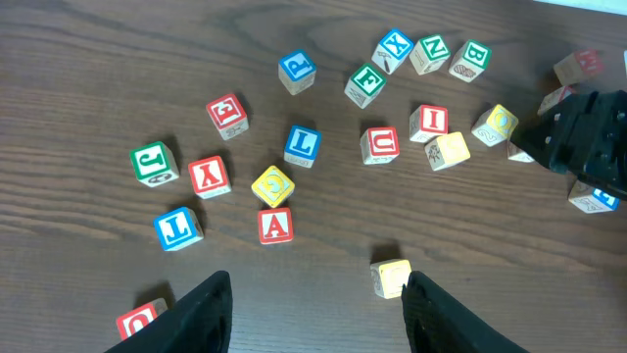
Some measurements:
- TCP line-up move for the blue-lettered wooden cube at (297, 67): left: 1.9 cm, then up: 2.9 cm
- the blue-lettered wooden cube at (297, 67) forward offset from the fingertips along the tool axis: 27.4 cm
